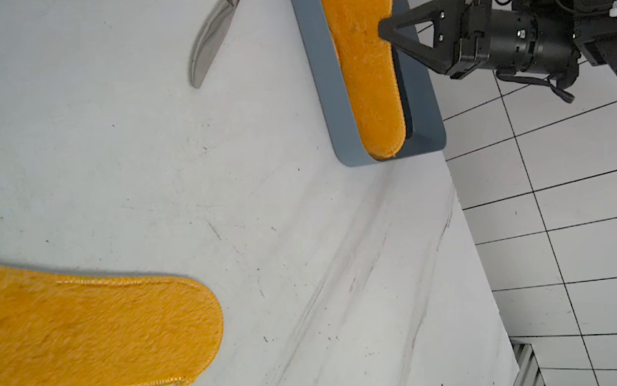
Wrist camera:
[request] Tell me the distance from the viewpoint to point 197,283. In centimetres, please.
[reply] 30.7 cm
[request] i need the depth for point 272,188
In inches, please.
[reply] 14.7 in
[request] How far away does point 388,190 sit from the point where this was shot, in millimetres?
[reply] 492 mm
